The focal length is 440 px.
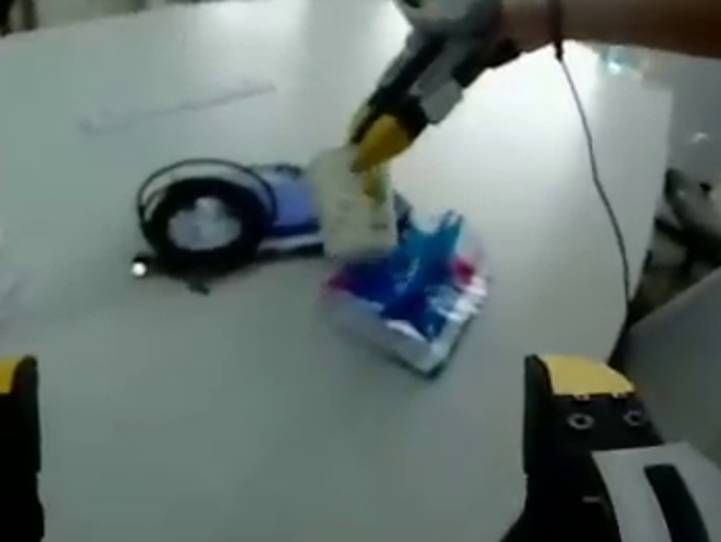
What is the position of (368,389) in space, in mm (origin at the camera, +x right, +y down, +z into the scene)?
(8, 80, 290)

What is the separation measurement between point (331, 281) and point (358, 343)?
50 mm

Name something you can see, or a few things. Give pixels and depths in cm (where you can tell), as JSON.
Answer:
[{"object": "blue tissue packet", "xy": [410, 289], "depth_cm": 32.1}, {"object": "paper cup", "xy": [356, 206], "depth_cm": 33.8}, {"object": "white table", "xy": [221, 439], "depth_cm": 24.0}, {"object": "cable", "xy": [200, 210]}]

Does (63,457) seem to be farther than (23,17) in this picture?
No

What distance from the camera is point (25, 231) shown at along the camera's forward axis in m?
0.307

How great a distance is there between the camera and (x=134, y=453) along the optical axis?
0.217 metres

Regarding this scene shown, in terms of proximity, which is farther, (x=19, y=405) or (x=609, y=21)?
(x=609, y=21)

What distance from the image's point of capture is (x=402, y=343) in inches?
11.79

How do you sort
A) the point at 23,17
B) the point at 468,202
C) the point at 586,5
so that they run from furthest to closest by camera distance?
the point at 23,17 > the point at 468,202 > the point at 586,5

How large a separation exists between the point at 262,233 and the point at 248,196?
4.7 cm

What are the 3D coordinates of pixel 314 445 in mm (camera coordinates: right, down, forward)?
(-23, 107, 253)

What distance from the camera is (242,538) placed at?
201 mm

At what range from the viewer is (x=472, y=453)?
0.875 ft

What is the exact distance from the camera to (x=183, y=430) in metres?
0.237

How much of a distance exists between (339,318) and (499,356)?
0.423ft

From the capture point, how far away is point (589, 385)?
0.097 meters

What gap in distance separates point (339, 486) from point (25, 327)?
0.236m

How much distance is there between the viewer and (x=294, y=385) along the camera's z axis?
0.918 ft
